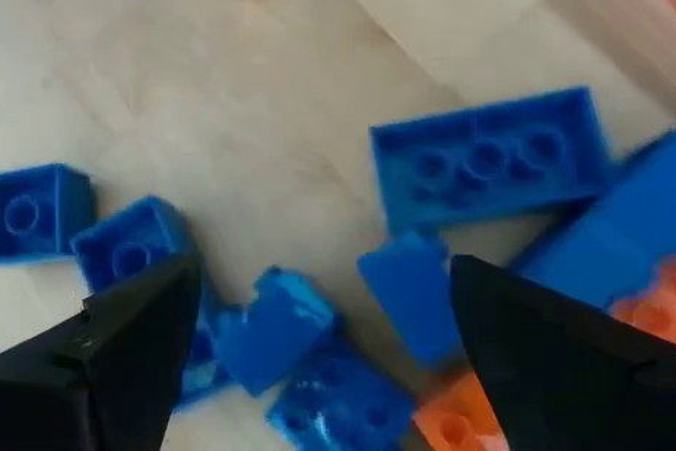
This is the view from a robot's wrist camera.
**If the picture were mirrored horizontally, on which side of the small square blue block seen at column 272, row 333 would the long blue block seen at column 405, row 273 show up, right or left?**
left

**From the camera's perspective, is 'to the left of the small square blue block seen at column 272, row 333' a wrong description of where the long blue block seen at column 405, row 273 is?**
yes

